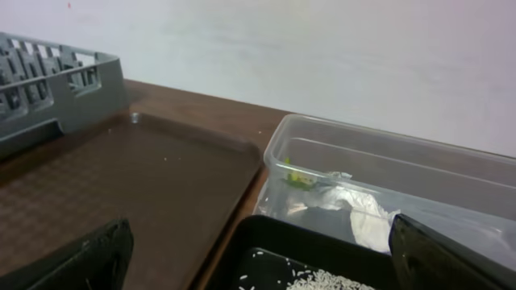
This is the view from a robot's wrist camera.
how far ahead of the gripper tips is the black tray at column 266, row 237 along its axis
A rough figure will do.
6 in.
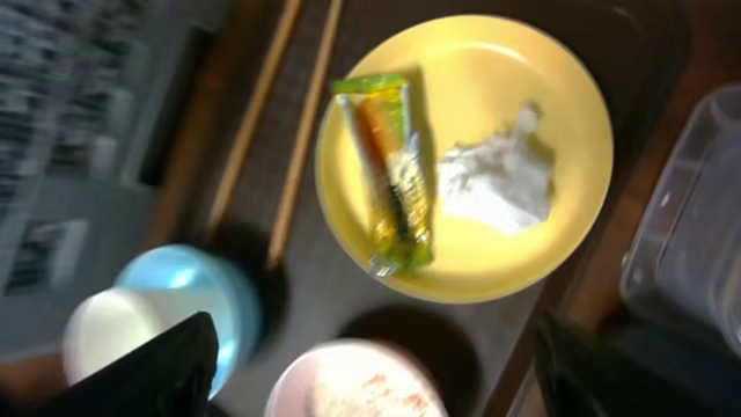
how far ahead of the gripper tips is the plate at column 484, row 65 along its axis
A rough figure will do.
8 in.
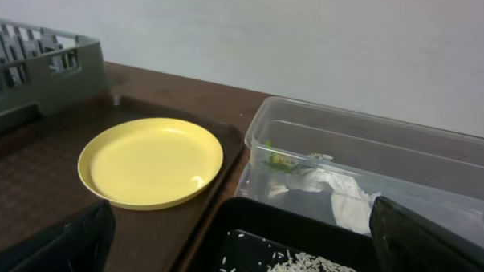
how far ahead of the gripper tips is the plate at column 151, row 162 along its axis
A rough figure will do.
9 in.
